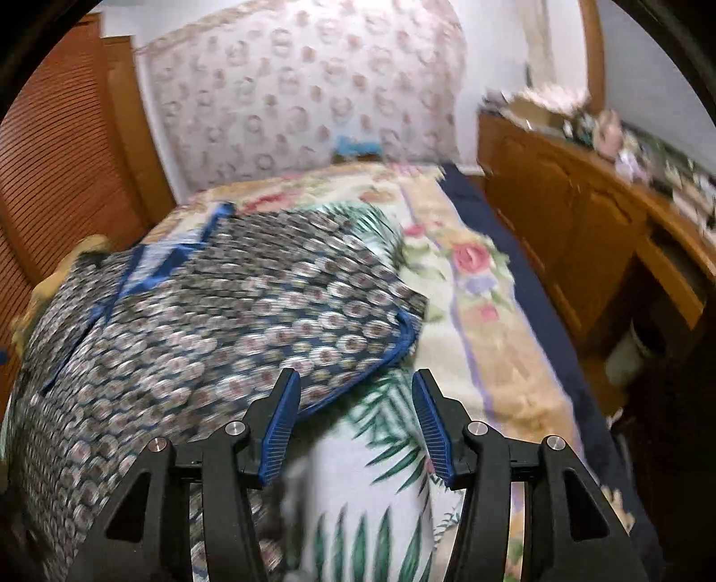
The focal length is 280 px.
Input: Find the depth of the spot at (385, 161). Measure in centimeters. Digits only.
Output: 178.9
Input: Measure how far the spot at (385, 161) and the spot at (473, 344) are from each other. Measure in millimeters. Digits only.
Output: 1709
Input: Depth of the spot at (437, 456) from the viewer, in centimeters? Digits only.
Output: 7.4
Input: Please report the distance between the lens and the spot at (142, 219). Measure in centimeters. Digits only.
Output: 107.2
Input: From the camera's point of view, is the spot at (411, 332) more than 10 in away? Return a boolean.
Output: False
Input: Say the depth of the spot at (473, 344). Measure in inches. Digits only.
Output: 19.1
